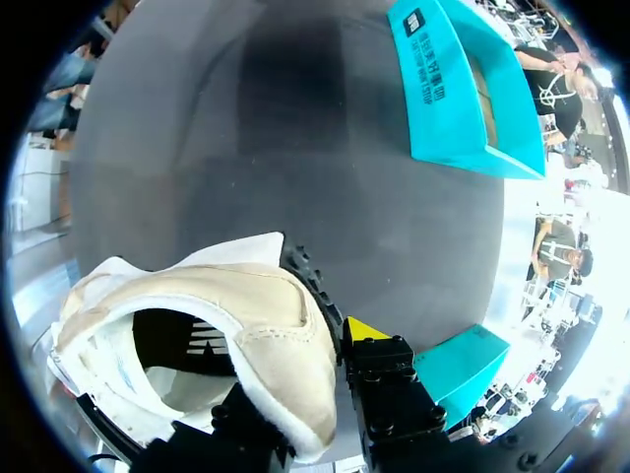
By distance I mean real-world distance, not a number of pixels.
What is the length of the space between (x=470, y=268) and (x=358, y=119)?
384 mm

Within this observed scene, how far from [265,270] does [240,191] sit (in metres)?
0.182

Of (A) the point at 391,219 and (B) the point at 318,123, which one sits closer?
(B) the point at 318,123

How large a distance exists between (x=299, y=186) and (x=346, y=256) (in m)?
0.118

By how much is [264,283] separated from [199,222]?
20.7cm

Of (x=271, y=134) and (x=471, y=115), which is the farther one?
(x=271, y=134)

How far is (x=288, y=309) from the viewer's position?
80 mm

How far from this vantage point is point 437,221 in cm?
33.1

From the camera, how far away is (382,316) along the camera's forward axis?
13.41 inches

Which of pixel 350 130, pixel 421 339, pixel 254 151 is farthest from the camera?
pixel 421 339

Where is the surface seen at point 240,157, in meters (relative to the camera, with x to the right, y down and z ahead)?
(-0.112, -0.108, 0.230)

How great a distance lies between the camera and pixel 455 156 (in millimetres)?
223

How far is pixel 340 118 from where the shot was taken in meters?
0.252

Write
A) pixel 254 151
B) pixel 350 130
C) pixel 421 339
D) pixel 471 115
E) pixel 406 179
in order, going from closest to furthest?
pixel 471 115 → pixel 254 151 → pixel 350 130 → pixel 406 179 → pixel 421 339

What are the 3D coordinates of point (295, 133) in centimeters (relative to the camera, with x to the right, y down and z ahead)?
(-4.4, -14.2, 24.2)

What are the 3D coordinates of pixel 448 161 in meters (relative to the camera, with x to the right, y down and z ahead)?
(0.184, -0.126, 0.266)

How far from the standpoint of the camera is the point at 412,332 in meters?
0.374

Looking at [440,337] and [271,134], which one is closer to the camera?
[271,134]

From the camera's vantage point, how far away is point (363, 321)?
1.088 ft

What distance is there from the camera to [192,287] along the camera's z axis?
2.81 inches

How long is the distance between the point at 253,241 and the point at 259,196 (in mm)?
149

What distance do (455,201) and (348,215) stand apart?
22.1 centimetres

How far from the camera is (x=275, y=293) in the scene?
84mm
